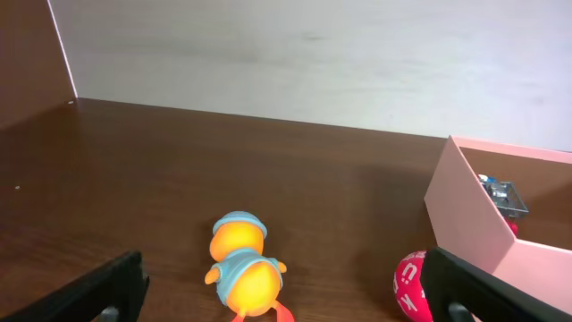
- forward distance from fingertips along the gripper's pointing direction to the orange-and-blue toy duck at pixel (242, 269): 4.3 in.
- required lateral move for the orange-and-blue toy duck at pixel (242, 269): Left.
